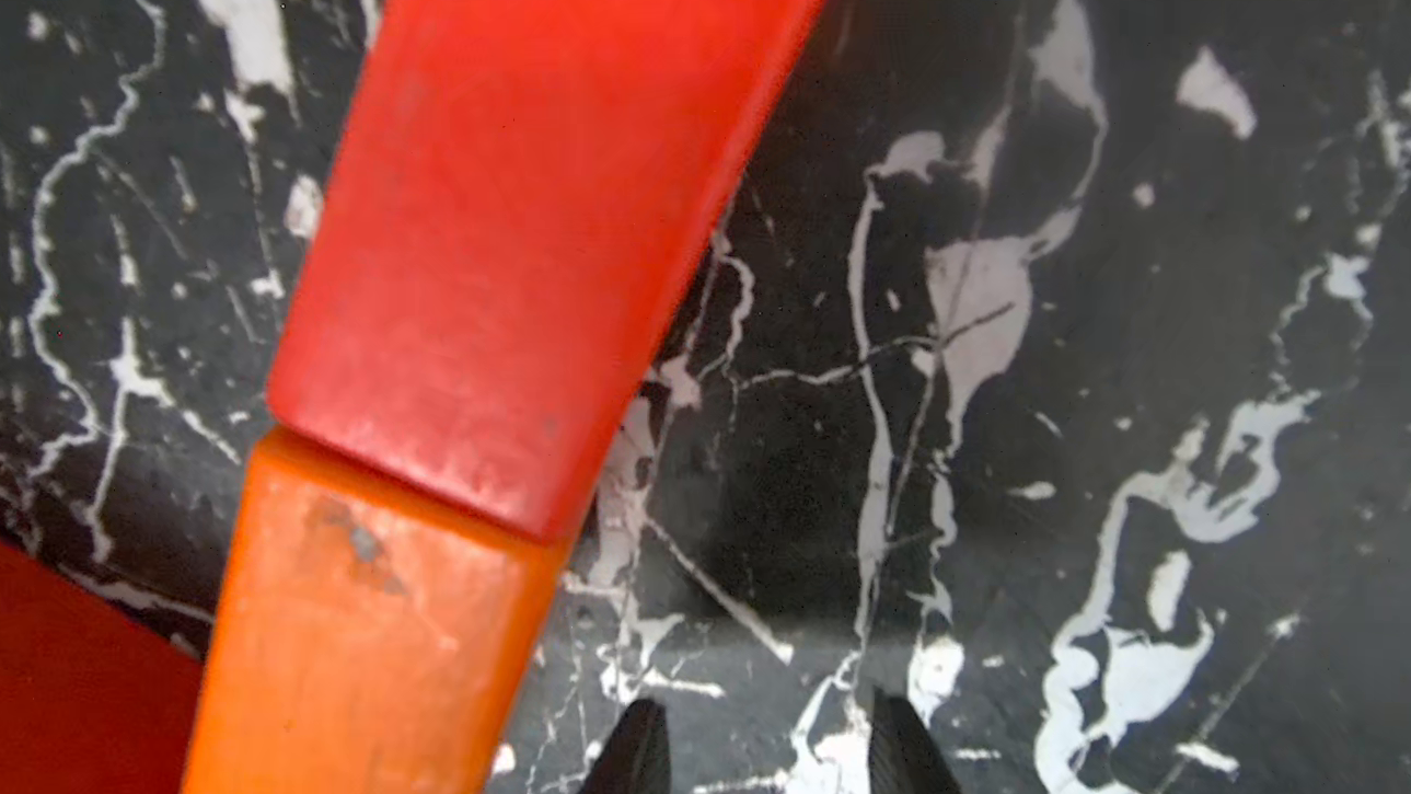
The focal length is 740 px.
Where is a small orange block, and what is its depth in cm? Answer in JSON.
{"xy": [384, 606], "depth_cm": 7.0}
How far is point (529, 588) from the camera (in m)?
0.070
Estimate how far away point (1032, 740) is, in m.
0.114
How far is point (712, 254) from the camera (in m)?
0.091
